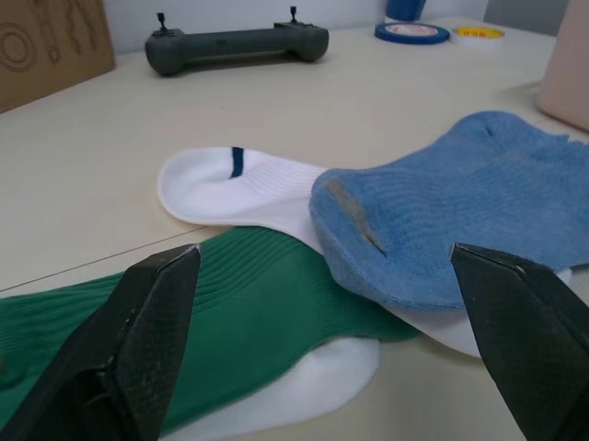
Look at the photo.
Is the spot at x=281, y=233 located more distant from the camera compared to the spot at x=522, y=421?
yep
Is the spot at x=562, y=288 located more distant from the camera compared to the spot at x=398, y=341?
nope
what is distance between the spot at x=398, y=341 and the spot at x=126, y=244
142 mm
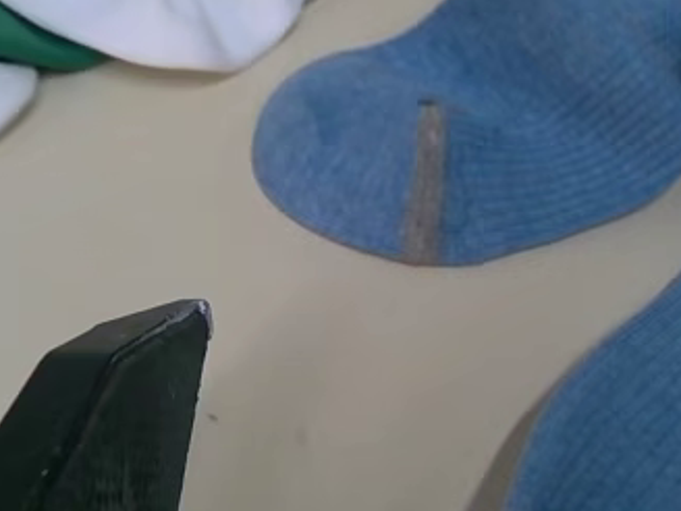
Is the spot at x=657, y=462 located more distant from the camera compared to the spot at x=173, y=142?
nope
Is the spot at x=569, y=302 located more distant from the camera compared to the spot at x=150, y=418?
yep
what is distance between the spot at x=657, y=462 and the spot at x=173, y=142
133 mm
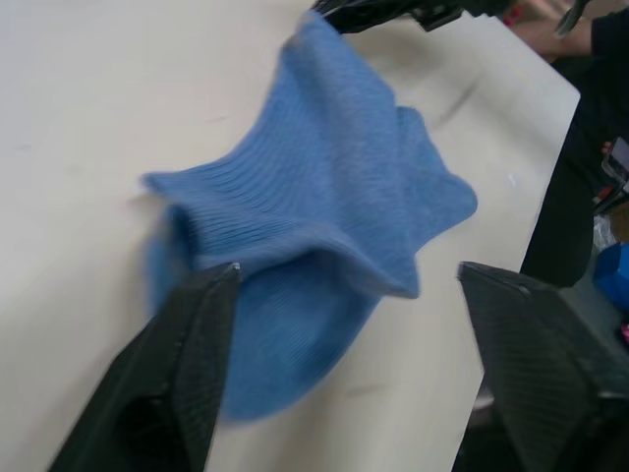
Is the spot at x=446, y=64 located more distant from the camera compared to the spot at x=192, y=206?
yep
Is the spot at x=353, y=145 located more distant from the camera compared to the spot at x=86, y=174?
yep
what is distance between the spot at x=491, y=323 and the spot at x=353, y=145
113 mm
